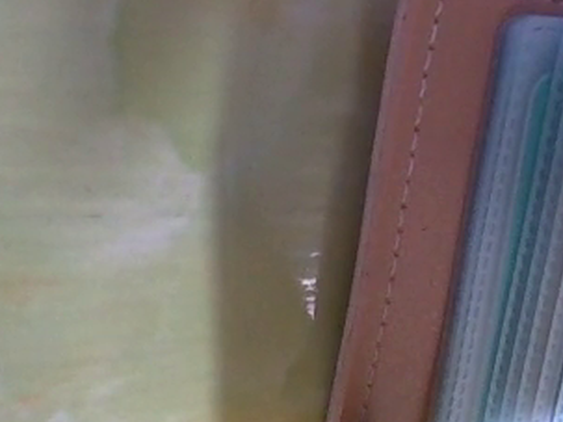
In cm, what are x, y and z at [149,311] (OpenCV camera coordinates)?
(-1.4, 1.0, 7.8)

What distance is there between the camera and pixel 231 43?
0.073 m

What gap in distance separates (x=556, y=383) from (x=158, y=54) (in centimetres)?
6.4

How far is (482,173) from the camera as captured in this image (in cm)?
8.4

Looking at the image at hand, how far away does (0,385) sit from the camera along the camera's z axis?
2.92 inches

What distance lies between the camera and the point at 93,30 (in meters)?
0.068

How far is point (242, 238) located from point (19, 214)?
2.3 cm

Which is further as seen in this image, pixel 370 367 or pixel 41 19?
pixel 370 367

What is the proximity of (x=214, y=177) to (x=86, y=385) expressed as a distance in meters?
0.025

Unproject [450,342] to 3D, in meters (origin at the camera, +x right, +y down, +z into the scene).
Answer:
(0.021, 0.017, 0.090)

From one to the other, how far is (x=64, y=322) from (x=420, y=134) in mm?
42

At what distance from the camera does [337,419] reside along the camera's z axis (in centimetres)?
9.1

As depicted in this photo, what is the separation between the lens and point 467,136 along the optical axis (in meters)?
0.083

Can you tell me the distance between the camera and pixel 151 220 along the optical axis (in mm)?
75

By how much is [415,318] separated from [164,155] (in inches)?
1.44

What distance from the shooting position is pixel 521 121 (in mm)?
82

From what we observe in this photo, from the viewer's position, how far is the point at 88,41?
0.068 m

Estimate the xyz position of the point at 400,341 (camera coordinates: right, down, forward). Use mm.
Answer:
(15, 16, 89)

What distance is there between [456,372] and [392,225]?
22mm
